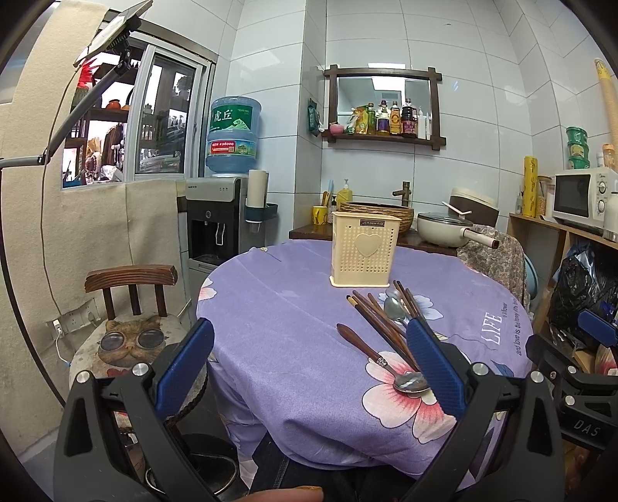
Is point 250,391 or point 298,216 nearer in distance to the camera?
point 250,391

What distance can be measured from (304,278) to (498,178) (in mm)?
1435

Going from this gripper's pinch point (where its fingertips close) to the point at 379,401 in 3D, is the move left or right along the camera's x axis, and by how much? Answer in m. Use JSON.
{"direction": "right", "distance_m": 0.075}

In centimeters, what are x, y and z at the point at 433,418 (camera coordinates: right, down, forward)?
(12.8, 17.3, 17.4)

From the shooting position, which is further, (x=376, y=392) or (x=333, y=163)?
(x=333, y=163)

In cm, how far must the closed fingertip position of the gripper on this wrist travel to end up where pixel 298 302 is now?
30.9

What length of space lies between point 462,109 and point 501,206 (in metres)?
0.663

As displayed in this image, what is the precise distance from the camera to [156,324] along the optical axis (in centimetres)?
46.7

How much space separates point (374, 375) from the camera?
247mm

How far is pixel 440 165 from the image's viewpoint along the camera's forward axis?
4.051ft

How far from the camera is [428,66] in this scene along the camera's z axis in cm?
106.8

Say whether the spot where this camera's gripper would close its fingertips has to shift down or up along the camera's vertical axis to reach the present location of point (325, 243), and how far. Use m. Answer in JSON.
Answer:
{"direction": "up", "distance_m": 0.060}

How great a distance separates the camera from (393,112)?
118.2 centimetres

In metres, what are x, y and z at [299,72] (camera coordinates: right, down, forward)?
(-0.047, -0.939, 1.006)

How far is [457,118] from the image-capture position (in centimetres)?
111.0

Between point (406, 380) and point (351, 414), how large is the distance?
0.078 m

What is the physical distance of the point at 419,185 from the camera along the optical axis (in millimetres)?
1311

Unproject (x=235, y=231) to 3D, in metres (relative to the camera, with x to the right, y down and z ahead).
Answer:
(-0.324, -0.080, 1.021)

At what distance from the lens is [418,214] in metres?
1.024

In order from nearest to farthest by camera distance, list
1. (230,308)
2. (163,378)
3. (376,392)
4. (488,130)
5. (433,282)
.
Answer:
(163,378) → (376,392) → (230,308) → (433,282) → (488,130)

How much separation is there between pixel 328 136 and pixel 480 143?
0.999m

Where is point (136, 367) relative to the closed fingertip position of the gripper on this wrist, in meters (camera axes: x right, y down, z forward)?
(-0.063, 0.008, -0.068)

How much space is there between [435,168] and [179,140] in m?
1.497

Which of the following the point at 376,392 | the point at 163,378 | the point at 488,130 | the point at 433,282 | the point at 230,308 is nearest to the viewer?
the point at 163,378

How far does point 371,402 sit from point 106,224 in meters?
1.025

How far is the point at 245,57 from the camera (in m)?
1.078

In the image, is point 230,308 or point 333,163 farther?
point 333,163
